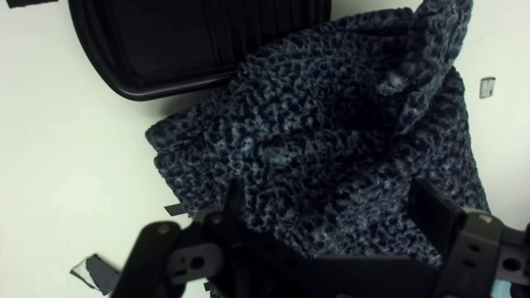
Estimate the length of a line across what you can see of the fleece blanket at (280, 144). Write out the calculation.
Actual span: about 31.0 cm
Edges: (156, 155), (468, 129)
Span in the image = sqrt((468 - 156)^2 + (155 - 129)^2) = 313 px
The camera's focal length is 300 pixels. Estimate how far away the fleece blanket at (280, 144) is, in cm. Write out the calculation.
Depth = focal length * actual span / span in the image = 300 * 31.0 / 313 = 29.7 cm
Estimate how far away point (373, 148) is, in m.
0.267
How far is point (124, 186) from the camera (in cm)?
40.8
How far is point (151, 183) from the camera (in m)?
0.410
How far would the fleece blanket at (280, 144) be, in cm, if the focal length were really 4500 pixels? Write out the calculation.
Depth = focal length * actual span / span in the image = 4500 * 31.0 / 313 = 445.7 cm
